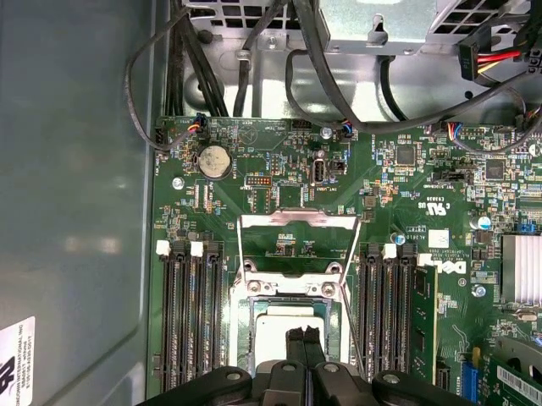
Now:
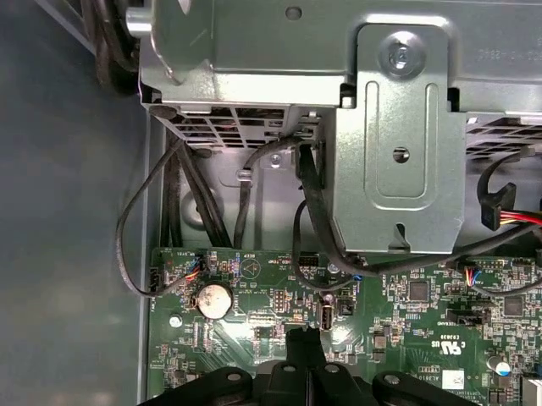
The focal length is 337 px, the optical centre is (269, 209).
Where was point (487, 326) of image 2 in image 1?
[470, 189]
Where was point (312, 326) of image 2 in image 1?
[306, 187]
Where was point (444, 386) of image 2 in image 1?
[430, 245]
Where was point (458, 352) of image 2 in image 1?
[443, 213]
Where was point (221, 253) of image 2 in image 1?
[221, 120]
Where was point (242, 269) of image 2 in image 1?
[240, 135]
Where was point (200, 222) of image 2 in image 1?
[201, 100]
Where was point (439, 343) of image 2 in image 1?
[425, 205]
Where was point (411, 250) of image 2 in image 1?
[388, 38]
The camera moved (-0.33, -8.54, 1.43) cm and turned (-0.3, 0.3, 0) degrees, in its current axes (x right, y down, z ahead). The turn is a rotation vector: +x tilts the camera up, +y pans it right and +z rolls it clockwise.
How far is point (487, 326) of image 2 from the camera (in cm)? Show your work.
Match in image 1: (470, 189)
Lens distortion: small
Without the rotation = (470, 189) rotated by (0.3, -0.3, 0) degrees = (468, 187)
Parallax in y = 187 − 326 = -139 px
Pixels from centre = 187 − 209 = -22 px
Depth = (focal length × move down − pixels from centre × move ahead) / parallax = (337 × (-8.54) − (-22) × 1.43) / (-139) = (-2877.98 − (-31.46)) / (-139) = -2846.52 / (-139) = 20.5 cm
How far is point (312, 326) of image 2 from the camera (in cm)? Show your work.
Match in image 1: (306, 187)
Lens distortion: small
Without the rotation = (306, 187) rotated by (0.3, -0.3, 0) degrees = (304, 185)
Parallax in y = 185 − 326 = -141 px
Pixels from centre = 185 − 209 = -24 px
Depth = (focal length × move down − pixels from centre × move ahead) / parallax = (337 × (-8.54) − (-24) × 1.43) / (-141) = (-2877.98 − (-34.32)) / (-141) = -2843.66 / (-141) = 20.2 cm
